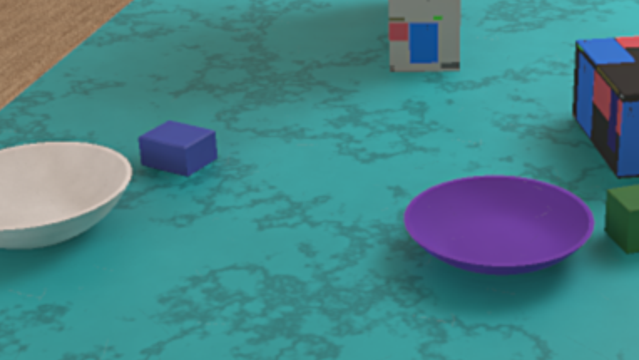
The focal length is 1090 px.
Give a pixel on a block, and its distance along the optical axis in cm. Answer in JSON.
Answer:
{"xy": [178, 148], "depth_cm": 75.3}

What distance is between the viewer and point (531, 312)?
59.1cm

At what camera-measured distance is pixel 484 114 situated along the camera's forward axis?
32.89 inches

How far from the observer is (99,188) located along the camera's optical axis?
727 millimetres

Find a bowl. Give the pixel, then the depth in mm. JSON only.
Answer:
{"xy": [30, 193], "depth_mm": 737}

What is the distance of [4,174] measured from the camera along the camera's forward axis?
737mm

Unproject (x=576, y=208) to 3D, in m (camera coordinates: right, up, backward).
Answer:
(0.155, -0.017, -0.654)

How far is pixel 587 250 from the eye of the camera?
0.65 metres

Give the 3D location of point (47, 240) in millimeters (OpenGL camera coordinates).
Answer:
(-159, -35, -661)

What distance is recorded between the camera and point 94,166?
73.7 centimetres

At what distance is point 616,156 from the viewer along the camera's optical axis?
0.72m

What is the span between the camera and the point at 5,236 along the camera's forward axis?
2.123ft

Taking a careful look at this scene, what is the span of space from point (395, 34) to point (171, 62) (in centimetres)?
20.4
